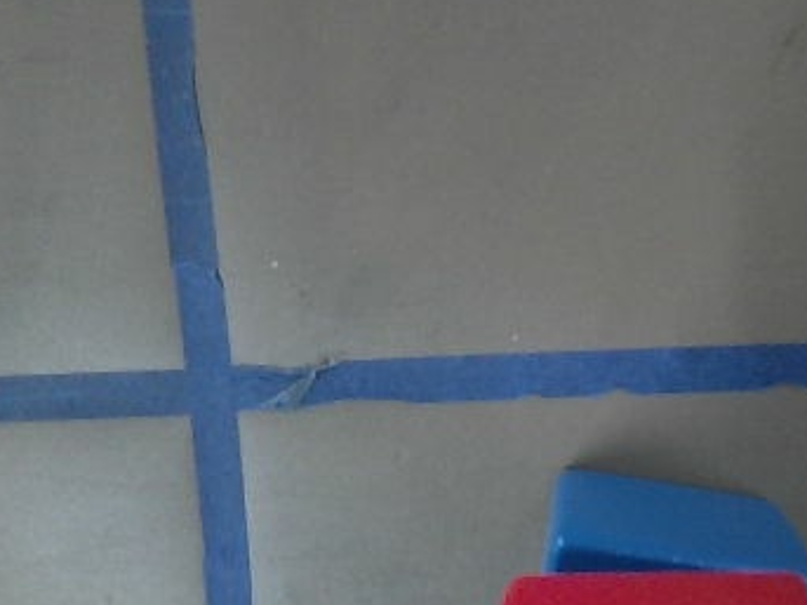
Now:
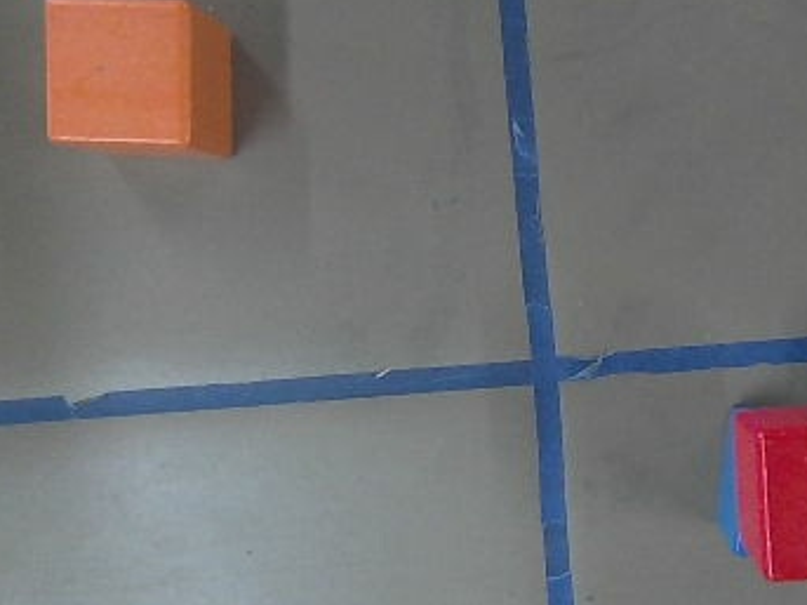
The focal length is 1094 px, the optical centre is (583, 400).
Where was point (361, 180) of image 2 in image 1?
out of view
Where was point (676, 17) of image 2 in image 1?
out of view
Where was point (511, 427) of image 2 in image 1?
[150, 489]
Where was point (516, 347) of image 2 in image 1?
[156, 344]
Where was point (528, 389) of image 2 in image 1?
[179, 422]
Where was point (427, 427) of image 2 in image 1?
out of view
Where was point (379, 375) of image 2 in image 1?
out of view
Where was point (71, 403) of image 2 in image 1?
out of view
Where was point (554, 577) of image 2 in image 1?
out of view
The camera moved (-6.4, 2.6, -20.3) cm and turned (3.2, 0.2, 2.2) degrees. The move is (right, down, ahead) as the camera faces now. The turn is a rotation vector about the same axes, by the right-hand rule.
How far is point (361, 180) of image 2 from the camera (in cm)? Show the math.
Match in image 1: out of view, so can't triangulate
Estimated depth ≈ 42.4 cm
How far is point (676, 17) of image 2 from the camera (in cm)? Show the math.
Match in image 1: out of view, so can't triangulate
Estimated depth ≈ 41.8 cm
